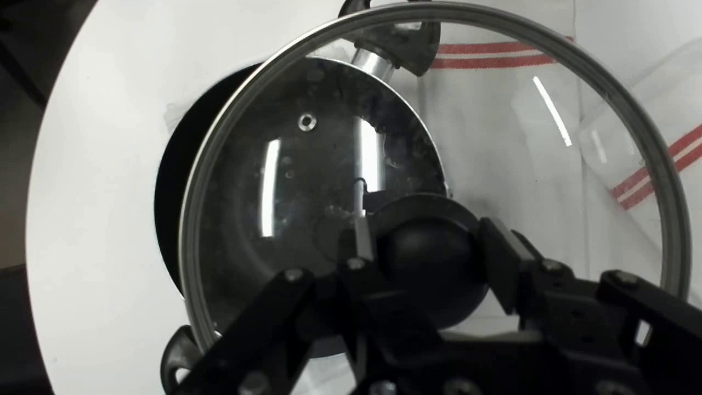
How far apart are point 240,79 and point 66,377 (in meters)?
0.429

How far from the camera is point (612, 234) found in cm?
39.7

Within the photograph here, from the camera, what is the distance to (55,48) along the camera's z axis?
1253mm

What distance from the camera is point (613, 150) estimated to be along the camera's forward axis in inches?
15.33

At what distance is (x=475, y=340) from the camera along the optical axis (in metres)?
0.098

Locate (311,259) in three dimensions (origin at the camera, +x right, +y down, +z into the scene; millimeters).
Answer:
(-23, 34, 226)

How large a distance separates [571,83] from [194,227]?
0.371m

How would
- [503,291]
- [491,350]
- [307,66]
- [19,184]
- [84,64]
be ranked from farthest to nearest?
1. [19,184]
2. [84,64]
3. [307,66]
4. [503,291]
5. [491,350]

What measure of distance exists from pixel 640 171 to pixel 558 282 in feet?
1.143

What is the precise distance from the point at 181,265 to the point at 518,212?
1.058 ft

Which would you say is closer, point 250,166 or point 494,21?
point 494,21

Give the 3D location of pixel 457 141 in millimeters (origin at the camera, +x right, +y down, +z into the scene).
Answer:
(108, -59, 410)

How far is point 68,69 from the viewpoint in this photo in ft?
1.547

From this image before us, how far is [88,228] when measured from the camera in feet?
1.563

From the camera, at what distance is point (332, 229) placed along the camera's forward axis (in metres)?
0.225

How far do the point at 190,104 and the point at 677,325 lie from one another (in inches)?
18.16

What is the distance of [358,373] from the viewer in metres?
0.111

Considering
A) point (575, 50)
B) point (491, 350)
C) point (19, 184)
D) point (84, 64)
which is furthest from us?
point (19, 184)

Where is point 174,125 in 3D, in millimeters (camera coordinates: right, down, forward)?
(-201, -83, 456)

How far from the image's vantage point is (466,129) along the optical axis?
1.341 ft

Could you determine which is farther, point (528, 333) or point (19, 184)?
point (19, 184)

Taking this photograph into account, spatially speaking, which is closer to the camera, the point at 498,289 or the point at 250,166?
the point at 498,289

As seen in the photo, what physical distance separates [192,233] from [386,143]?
0.386 ft
